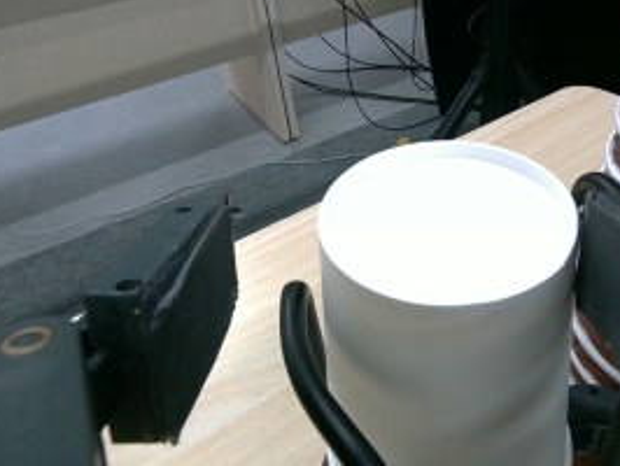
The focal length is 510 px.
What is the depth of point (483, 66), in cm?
135.3
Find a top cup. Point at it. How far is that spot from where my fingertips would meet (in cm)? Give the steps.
Where the fingertips would meet: pixel (411, 220), depth ≈ 11.4 cm
Top cup: pixel (446, 257), depth ≈ 8.7 cm
Ahead = object depth - fingertip depth = 8.7 - 11.4 = -2.7 cm
Right of the fingertips ≈ 0.4 cm
Down from the fingertips ≈ 0.5 cm
Straight-line distance = sqrt(ahead^2 + right^2 + down^2) = sqrt((-2.7)^2 + 0.4^2 + 0.5^2) = 2.8 cm
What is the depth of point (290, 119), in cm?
164.8
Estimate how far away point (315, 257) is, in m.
0.323
